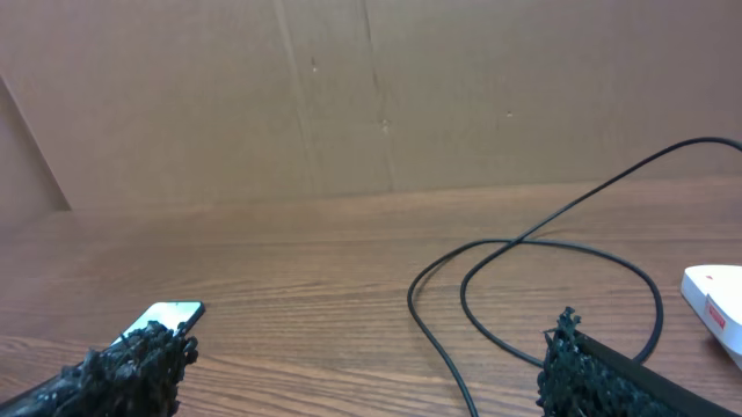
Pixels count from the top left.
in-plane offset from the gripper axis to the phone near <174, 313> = 22.5 cm to the left; 22.0 cm down
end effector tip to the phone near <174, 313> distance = 41.4 cm
